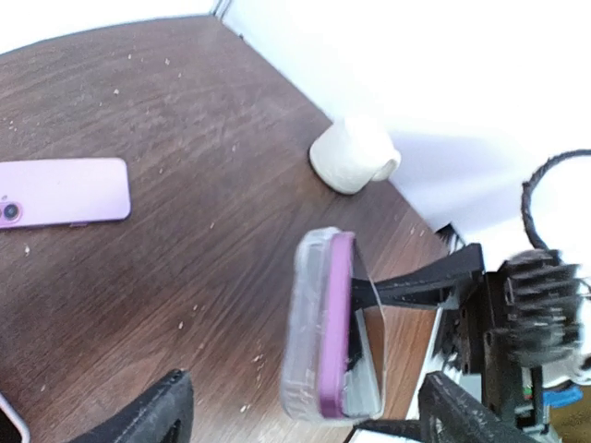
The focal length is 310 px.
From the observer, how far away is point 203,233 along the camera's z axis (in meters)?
0.300

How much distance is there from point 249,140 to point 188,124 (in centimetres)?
8.6

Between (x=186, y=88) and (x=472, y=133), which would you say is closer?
(x=186, y=88)

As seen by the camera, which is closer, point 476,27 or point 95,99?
point 95,99

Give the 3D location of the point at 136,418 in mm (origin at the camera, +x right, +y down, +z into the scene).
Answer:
(-42, 47, 60)

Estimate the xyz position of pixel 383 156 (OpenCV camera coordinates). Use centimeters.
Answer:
(11.4, -10.6, 42.6)

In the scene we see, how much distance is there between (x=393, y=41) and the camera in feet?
1.577

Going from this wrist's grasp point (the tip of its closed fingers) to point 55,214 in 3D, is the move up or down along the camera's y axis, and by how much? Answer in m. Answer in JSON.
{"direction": "up", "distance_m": 0.067}

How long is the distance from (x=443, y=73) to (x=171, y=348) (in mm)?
576

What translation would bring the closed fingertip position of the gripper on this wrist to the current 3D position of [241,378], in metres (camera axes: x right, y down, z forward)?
(-0.056, 0.077, 0.157)

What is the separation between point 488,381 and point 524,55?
529mm

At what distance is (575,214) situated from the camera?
0.451 metres

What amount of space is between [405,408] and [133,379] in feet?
1.015

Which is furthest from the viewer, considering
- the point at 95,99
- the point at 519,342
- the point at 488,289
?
the point at 95,99

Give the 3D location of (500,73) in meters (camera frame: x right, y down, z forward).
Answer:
(0.340, -0.273, 0.418)

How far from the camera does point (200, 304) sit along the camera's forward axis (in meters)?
0.263

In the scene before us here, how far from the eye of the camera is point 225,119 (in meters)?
0.397

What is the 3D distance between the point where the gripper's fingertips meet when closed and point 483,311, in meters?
0.134

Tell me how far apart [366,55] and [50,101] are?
521 millimetres

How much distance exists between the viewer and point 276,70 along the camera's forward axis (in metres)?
0.544

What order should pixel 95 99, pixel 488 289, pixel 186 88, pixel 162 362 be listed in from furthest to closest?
pixel 186 88, pixel 95 99, pixel 162 362, pixel 488 289

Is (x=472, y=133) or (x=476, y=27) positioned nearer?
(x=476, y=27)

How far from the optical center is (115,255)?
0.237 meters

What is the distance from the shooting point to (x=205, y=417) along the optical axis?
215 millimetres

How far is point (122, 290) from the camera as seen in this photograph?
0.228 m

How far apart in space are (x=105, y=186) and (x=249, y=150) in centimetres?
19.4

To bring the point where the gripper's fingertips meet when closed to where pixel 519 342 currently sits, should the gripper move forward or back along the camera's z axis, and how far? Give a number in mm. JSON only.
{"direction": "forward", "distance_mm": 29}
